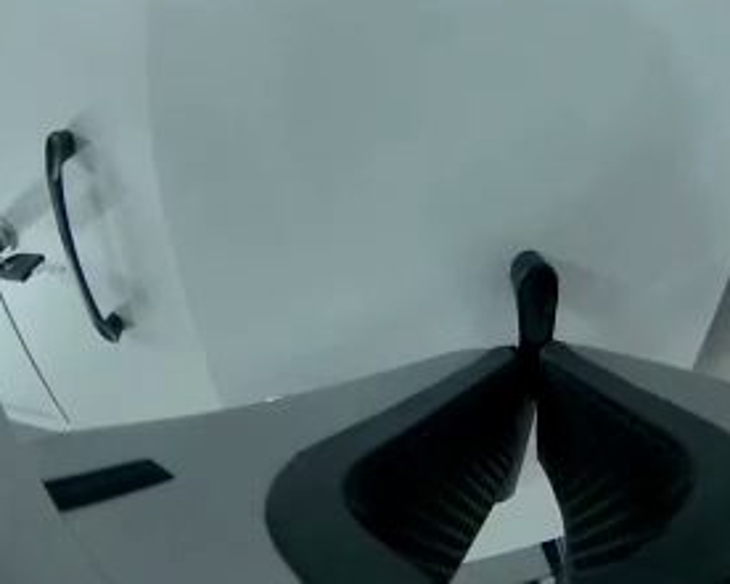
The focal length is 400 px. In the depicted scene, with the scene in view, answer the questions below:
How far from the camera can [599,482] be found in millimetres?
82

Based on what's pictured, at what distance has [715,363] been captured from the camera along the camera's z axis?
20.1 centimetres

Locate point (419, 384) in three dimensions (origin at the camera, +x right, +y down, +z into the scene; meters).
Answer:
(0.011, 0.021, 0.096)

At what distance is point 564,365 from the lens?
93 mm

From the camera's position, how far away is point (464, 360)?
0.106 m

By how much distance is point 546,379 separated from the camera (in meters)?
0.103

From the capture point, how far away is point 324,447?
77 mm

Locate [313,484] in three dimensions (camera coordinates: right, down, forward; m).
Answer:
(-0.009, 0.030, 0.068)

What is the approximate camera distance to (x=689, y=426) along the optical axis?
0.193 ft

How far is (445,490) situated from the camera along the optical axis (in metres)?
0.092

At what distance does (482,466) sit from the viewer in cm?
10.4

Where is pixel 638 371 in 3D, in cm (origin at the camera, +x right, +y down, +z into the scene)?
(6.0, 2.3, 8.2)
